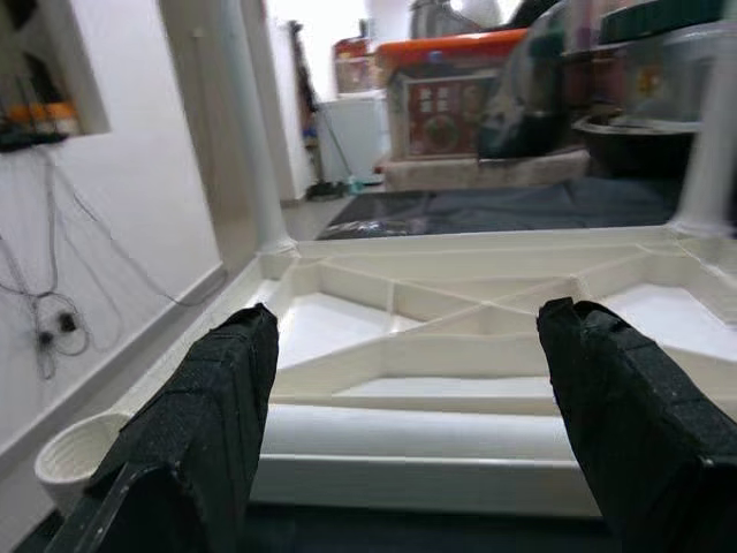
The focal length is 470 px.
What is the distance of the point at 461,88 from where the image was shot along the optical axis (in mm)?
1138

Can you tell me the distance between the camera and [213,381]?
7.3 centimetres

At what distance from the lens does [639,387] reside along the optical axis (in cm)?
7.0

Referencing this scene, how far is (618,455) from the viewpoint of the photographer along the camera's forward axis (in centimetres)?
7.5

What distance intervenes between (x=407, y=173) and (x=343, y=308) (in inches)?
31.58

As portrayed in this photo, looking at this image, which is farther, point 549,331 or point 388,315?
point 388,315

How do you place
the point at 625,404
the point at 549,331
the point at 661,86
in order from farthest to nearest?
the point at 661,86 > the point at 549,331 > the point at 625,404

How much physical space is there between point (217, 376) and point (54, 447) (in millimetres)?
244

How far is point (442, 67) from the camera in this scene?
1133mm

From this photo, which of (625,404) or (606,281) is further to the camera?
(606,281)

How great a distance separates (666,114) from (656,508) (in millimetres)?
951

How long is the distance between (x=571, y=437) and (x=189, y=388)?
0.232ft

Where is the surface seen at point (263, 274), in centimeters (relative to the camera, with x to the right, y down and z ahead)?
(-12.0, 0.4, 53.0)

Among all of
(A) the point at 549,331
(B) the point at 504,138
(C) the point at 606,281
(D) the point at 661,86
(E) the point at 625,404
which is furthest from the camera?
(B) the point at 504,138

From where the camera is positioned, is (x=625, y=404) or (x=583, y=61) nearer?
(x=625, y=404)

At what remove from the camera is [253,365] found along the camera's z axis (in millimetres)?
89

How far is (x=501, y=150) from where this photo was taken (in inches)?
45.53

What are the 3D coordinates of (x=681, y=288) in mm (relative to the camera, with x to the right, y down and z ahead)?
(292, 16, 444)

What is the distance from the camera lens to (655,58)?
2.734 feet

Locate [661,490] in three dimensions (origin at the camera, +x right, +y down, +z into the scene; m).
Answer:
(0.040, 0.030, 0.066)

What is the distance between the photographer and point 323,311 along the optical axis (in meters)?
0.461

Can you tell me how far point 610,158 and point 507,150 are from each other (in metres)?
0.299

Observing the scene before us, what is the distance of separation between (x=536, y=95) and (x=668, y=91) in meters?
0.380
